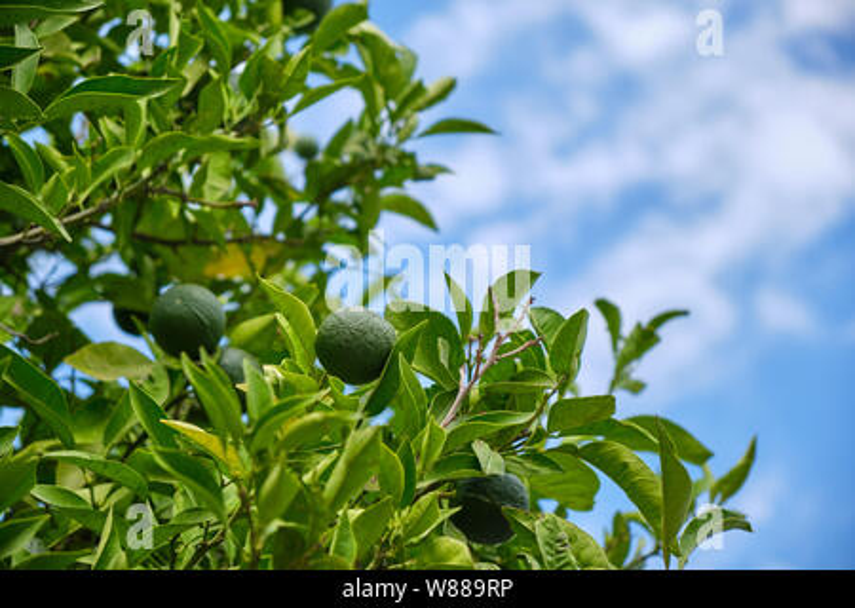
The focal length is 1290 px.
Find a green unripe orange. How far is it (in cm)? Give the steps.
Pixel: (354, 344)
Opposite edges: (316, 348), (394, 341)
Apparent span = √((394 - 316)² + (348 - 341)²) = 78 px
True span ≈ 5.2 cm
Depth = focal length × true span / apparent span = 1290 × 5.2 / 78 = 86.0 cm
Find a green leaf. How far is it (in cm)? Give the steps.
Pixel: (671, 496)
Opposite edges: (660, 424), (669, 565)
Apparent span = √((669 - 660)² + (565 - 424)²) = 141 px
True span ≈ 9.3 cm
Depth = focal length × true span / apparent span = 1290 × 9.3 / 141 = 85.1 cm
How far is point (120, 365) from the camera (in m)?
1.134
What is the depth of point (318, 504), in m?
0.726
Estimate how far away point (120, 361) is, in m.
1.136
